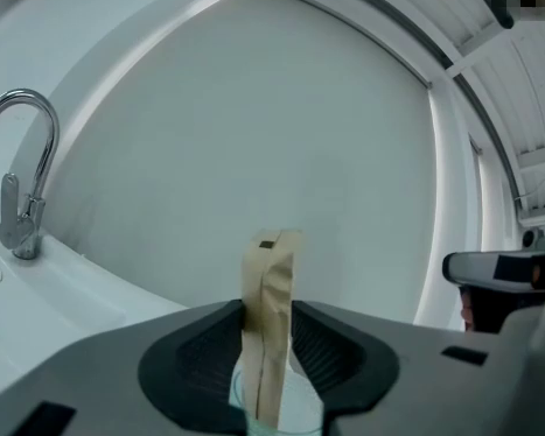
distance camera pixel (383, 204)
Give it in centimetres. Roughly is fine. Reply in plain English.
The depth of pixel (383, 204) is 64 cm.
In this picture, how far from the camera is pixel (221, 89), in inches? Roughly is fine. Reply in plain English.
Along the camera's viewing axis, pixel (221, 89) is 19 in out.
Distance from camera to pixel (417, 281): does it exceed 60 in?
No
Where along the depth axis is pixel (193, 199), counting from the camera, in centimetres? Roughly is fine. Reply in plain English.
Pixel (193, 199) appears at a camera distance of 44 cm.
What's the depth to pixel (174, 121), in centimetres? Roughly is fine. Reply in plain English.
Pixel (174, 121) appears at a camera distance of 44 cm.
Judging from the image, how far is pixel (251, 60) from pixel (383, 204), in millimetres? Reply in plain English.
In the real scene, pixel (251, 60) and pixel (383, 204) are separated by 768 mm, point to point.
